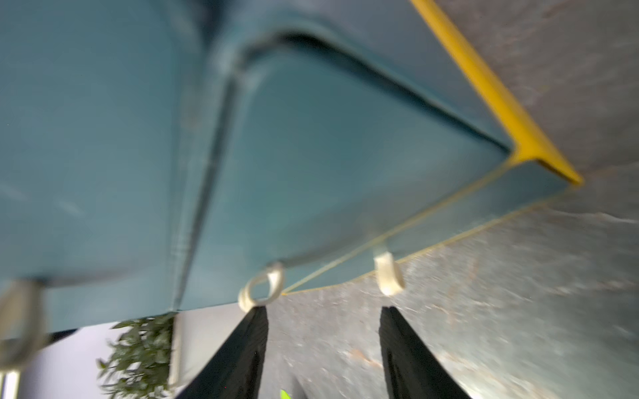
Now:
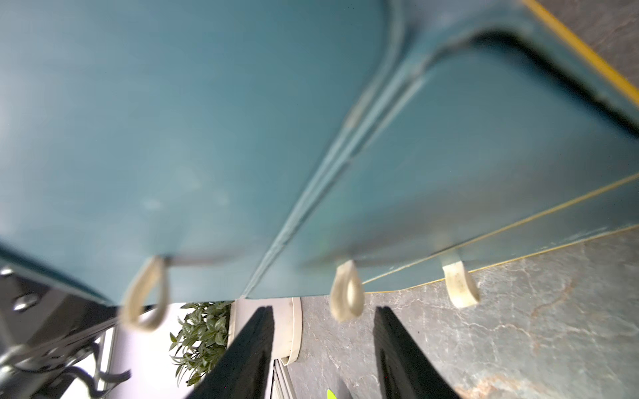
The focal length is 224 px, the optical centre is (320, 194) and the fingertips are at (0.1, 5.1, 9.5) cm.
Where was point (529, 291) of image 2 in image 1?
[447, 274]
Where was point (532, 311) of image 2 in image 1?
[449, 291]
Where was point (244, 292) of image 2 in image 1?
[173, 304]
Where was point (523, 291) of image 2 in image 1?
[442, 274]
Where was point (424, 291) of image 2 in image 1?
[366, 282]
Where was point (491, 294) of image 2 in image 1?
[418, 279]
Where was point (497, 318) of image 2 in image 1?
[423, 301]
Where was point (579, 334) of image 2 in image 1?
[482, 307]
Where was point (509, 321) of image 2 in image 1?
[432, 302]
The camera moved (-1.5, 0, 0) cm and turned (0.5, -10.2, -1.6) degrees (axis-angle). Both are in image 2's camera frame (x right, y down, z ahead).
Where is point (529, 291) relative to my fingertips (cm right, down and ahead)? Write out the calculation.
In image 1: (447, 274)
Lens distortion: small
With the camera's turn undone = (447, 274) rotated by (-0.5, 10.2, 1.6) degrees = (504, 291)
Shift in x = 504 - 529 = -25 px
Pixels from centre = 504 - 320 = 184 px
Depth = (focal length · move right - pixels from centre · move ahead) / shift = (224 · (-1.5) - 184 · 0) / (-25) = (-336 - 0) / (-25) = -336 / (-25) = 13.4 cm
Right of the camera ≈ 12.5 cm
Down from the camera ≈ 5.4 cm
Offset = (right, down, depth) - fingertips = (12.5, 5.4, 13.4) - (0.1, 5.1, 9.5) = (12.4, 0.3, 3.9) cm
Would closing now pinch that exact spot? no
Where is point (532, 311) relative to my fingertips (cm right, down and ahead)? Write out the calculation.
In image 1: (449, 291)
Lens distortion: small
With the camera's turn undone = (449, 291) rotated by (-0.5, 10.2, 1.6) degrees = (506, 311)
Shift in x = 506 - 532 = -26 px
Pixels from centre = 506 - 320 = 186 px
Depth = (focal length · move right - pixels from centre · move ahead) / shift = (224 · (-1.5) - 186 · 0) / (-26) = (-336 - 0) / (-26) = -336 / (-26) = 12.9 cm
Right of the camera ≈ 12.2 cm
Down from the camera ≈ 6.3 cm
Offset = (right, down, depth) - fingertips = (12.2, 6.3, 12.9) - (0.1, 5.1, 9.5) = (12.1, 1.2, 3.4) cm
Would closing now pinch that exact spot? no
